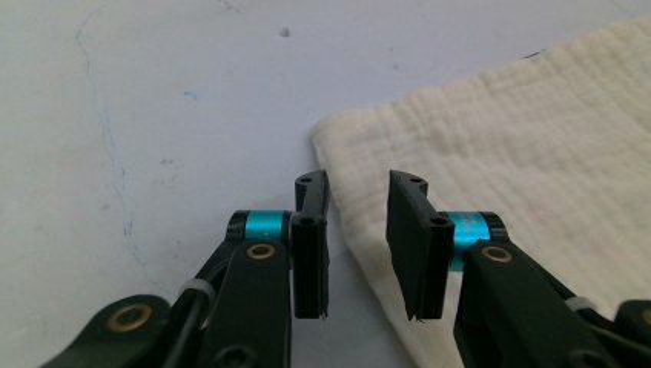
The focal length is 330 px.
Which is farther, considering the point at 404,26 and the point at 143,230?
the point at 404,26

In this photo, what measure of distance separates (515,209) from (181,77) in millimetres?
154

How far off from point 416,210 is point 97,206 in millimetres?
111

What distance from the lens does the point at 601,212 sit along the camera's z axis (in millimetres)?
131

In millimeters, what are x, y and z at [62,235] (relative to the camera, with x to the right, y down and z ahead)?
(-89, 18, 112)

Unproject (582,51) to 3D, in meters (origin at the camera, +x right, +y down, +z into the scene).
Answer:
(0.142, -0.073, 0.181)

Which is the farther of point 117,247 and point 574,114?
point 574,114

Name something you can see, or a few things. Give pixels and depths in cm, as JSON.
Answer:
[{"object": "cloth", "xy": [492, 144], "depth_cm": 14.4}]

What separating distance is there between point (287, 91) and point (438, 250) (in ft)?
0.35

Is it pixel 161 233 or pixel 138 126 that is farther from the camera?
pixel 138 126

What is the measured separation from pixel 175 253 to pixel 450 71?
148 millimetres

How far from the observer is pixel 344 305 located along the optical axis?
0.11 meters

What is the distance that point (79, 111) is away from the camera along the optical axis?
13.9 cm

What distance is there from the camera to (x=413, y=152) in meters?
0.14

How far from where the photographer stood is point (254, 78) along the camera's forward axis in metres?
0.15

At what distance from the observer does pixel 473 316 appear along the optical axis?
0.224ft

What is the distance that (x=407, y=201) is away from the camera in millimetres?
83

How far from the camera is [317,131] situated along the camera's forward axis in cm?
14.2
